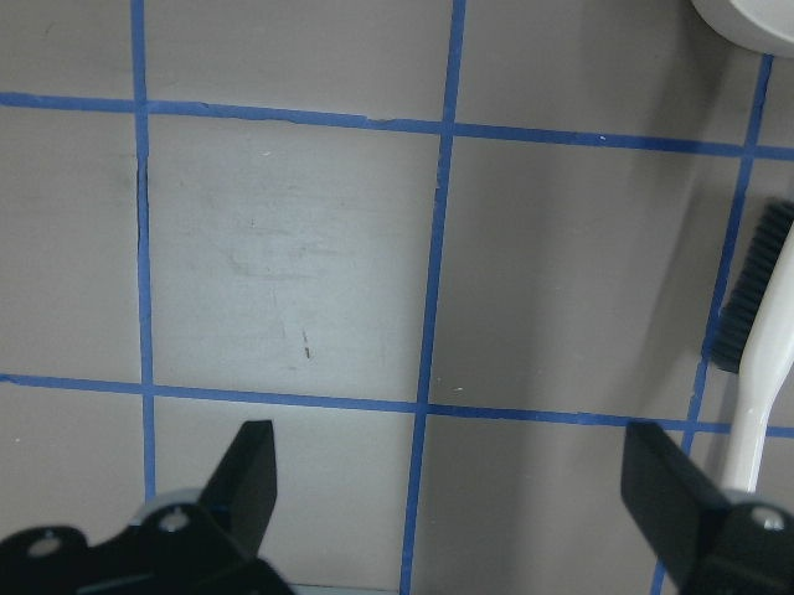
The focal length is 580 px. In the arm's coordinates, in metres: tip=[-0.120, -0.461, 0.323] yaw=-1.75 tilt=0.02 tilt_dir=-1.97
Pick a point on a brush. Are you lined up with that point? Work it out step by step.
Brush: at (753, 340)
Where the gripper would land: (420, 260)
Error right in the image ≈ 0.248 m
Error up in the image ≈ -0.057 m
Image right, in the arm's axes = (cos(yaw), sin(yaw)) = (cos(-1.75), sin(-1.75)) = (-0.178, -0.984)
Image up, in the arm's axes = (-sin(yaw), cos(yaw)) = (0.984, -0.178)
Move = error right × image right + error up × image up = 0.248 × (-0.178, -0.984) + (-0.057) × (0.984, -0.178) = (-0.100, -0.234) m
New position = tip + move = (-0.120, -0.461) + (-0.100, -0.234) = (-0.220, -0.695) m
Length of the move = √((-0.100)² + (-0.234)²) = 0.254 m
Lined up (within 0.02 m)? 0.254 ≥ 0.02, so no
